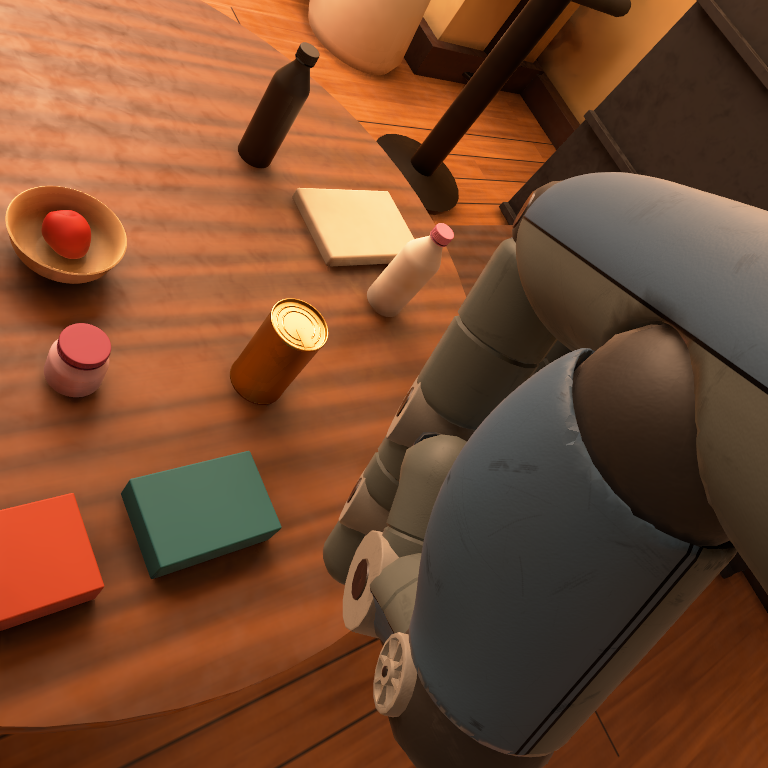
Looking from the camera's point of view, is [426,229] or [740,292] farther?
[426,229]

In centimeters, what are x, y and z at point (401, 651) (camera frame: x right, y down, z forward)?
(0.4, 5.7, 15.0)

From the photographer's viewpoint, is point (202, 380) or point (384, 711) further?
point (202, 380)

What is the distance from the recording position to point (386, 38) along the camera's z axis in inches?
108.68

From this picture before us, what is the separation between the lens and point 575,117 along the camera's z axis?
3.46 m

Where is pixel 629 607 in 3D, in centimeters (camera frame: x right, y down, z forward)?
(4.0, 3.7, 11.6)

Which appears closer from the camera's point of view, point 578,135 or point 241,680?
point 241,680

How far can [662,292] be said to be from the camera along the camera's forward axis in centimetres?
11.9

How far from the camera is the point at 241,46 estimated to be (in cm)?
117.1

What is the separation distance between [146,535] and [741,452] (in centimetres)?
63.2

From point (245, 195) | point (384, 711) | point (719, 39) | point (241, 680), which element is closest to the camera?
point (384, 711)

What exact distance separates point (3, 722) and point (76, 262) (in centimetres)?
46.3

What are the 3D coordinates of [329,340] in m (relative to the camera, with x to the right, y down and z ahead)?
(-0.072, -0.057, 0.937)

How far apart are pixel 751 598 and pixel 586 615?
2730 mm

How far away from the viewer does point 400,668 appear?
14.7 centimetres

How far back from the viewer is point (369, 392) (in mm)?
928

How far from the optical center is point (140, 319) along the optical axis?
0.80 meters

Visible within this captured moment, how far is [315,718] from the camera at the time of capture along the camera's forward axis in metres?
1.46

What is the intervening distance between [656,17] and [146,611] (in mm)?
3354

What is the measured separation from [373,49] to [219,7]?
59.4 centimetres

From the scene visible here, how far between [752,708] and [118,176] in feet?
7.57

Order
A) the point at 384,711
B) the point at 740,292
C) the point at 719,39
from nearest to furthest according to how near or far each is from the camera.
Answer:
1. the point at 740,292
2. the point at 384,711
3. the point at 719,39

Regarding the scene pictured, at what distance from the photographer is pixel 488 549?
0.12m
